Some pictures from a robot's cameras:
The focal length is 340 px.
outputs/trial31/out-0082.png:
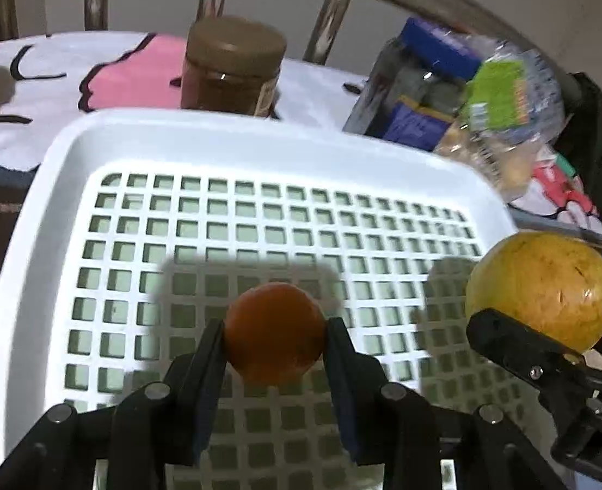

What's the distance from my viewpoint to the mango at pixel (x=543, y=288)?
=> 4.3 inches
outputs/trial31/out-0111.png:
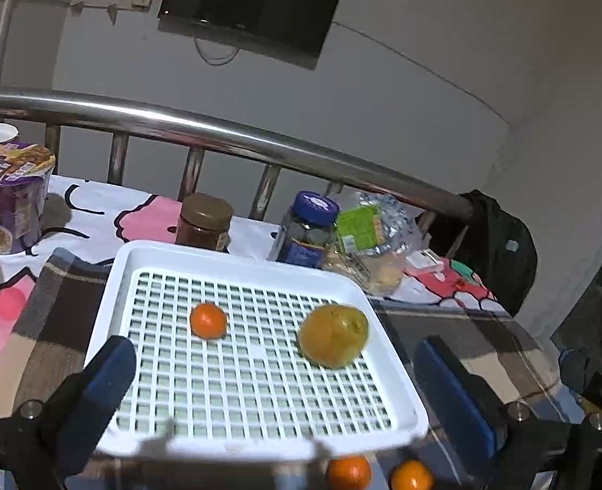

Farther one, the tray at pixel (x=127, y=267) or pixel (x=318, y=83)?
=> pixel (x=318, y=83)
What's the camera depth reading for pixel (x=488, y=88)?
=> 66.7 inches
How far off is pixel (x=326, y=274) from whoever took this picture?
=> 18.1 inches
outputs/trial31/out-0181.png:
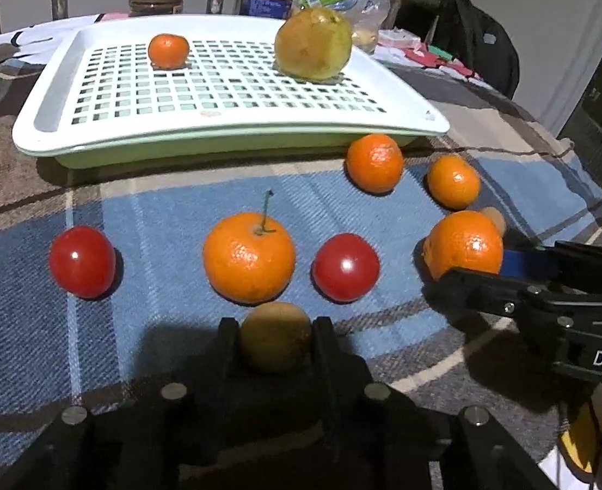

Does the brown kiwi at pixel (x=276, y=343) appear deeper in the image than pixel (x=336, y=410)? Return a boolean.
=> true
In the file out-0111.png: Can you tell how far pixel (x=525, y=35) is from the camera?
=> 59.8 inches
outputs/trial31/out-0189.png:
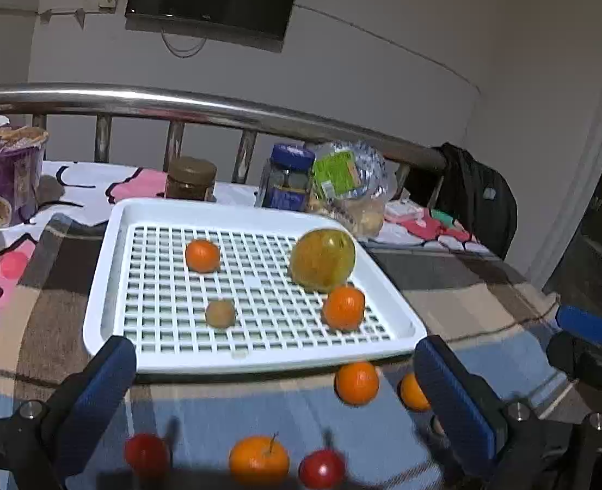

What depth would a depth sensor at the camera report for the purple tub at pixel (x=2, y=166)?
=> 10.2 inches
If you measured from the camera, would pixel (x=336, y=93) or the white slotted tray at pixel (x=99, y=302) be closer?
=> the white slotted tray at pixel (x=99, y=302)
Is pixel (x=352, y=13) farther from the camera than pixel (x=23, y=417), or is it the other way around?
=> pixel (x=352, y=13)
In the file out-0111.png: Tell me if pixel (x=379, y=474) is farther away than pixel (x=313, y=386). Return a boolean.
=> false
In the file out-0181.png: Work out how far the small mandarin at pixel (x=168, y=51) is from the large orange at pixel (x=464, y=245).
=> 10.2 inches
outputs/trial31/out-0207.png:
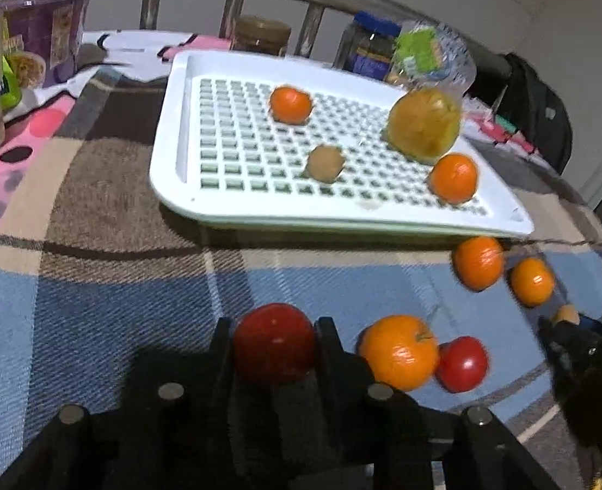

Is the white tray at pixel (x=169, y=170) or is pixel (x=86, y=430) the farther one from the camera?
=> the white tray at pixel (x=169, y=170)
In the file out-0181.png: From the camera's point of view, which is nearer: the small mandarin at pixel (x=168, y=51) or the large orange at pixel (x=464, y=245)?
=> the large orange
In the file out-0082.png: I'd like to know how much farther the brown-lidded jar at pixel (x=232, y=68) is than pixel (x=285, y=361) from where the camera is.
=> 3.6 inches
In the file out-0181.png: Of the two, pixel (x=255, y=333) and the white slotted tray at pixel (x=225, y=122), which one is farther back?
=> the white slotted tray at pixel (x=225, y=122)
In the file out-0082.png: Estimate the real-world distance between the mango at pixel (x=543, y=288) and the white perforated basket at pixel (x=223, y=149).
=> 7.0 inches
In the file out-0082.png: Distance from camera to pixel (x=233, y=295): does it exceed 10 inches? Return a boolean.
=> false
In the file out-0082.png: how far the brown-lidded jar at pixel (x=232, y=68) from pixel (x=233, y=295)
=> 5.7 inches
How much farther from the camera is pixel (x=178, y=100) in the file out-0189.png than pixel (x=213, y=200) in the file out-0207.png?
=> 15.2 inches
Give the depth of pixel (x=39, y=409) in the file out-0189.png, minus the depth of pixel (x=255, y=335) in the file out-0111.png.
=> -11.5 inches
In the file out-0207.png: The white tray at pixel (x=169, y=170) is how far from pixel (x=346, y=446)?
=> 5.8 inches
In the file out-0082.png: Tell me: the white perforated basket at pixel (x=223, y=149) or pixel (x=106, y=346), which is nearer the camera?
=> pixel (x=106, y=346)
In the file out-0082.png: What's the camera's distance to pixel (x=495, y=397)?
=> 6.7 inches
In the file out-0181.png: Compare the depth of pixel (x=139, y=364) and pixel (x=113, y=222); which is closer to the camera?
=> pixel (x=139, y=364)
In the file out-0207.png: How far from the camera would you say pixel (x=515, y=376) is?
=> 7.2 inches
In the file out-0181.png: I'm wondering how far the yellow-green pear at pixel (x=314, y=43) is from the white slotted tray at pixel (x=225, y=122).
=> 5.8 inches
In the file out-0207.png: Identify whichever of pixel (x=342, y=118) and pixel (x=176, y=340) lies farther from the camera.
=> pixel (x=342, y=118)
